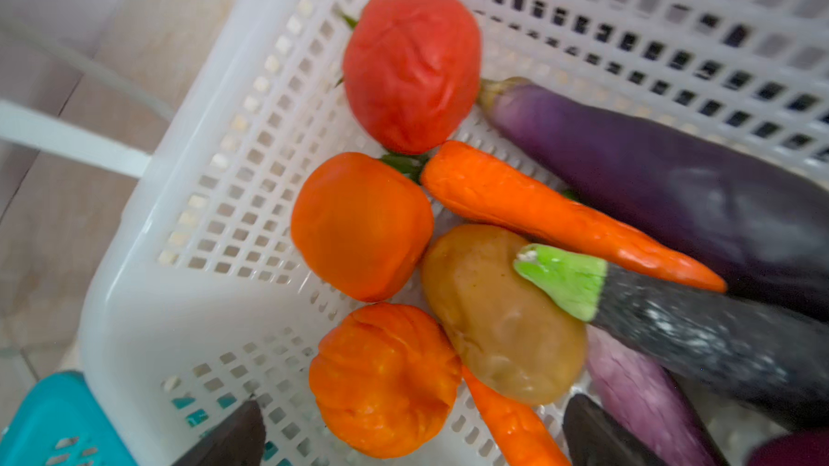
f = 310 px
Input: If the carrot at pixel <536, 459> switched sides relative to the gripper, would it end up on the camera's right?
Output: no
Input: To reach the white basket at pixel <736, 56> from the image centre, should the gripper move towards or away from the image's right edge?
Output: towards
